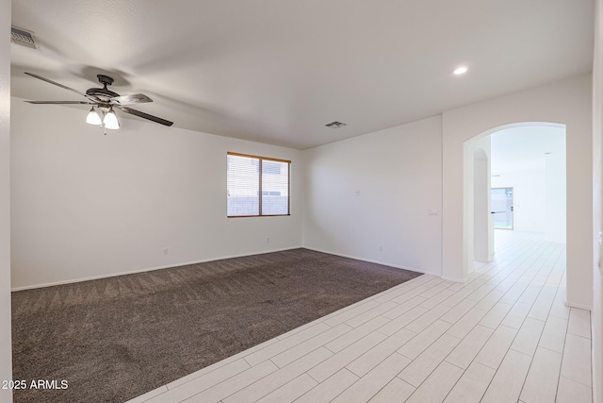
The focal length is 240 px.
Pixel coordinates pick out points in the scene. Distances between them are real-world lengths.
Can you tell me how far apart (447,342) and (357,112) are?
338 cm

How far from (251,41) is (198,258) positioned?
435 cm

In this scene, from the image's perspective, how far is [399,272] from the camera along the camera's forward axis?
4.48 m

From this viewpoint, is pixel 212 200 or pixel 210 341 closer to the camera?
pixel 210 341

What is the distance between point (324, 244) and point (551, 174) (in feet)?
26.6

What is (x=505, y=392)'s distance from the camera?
169 centimetres

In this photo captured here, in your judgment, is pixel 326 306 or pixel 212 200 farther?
pixel 212 200

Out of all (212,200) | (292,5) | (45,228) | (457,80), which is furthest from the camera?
(212,200)

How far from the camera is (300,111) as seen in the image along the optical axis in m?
4.03

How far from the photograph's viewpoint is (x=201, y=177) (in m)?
5.25

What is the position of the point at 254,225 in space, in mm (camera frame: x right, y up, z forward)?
(-1167, -590, 6062)

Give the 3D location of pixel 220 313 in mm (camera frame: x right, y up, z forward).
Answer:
(-956, -1331, 2875)

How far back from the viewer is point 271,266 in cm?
493

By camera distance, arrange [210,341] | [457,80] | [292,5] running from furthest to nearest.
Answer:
1. [457,80]
2. [210,341]
3. [292,5]

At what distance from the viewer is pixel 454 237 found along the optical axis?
3932 millimetres

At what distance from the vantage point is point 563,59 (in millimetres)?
2584

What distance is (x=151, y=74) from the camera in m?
2.80

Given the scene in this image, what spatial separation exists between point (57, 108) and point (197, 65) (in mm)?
2927

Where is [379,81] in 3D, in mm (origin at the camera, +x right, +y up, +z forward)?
(971, 1495, 3027)

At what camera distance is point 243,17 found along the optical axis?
1.99 meters

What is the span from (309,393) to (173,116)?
4441 millimetres

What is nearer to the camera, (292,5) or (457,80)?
(292,5)

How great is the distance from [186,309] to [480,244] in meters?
5.68
